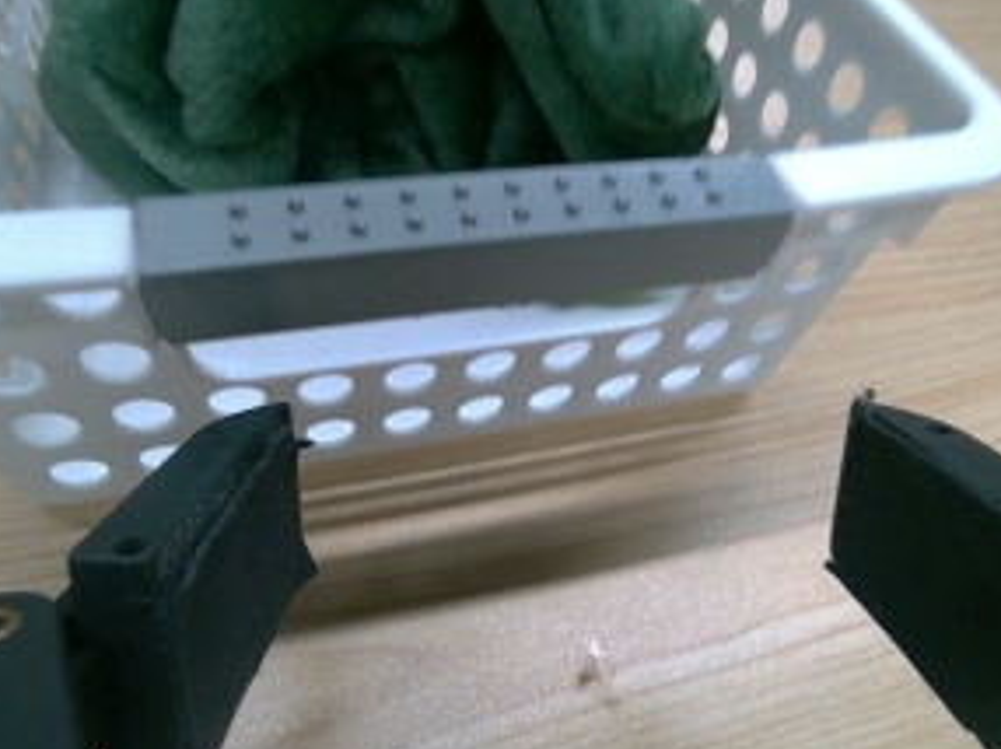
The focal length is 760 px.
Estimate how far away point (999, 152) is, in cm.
10.8
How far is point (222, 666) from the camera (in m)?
0.074
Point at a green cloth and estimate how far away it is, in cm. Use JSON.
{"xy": [218, 85], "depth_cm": 13.9}
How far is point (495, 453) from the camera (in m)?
0.158
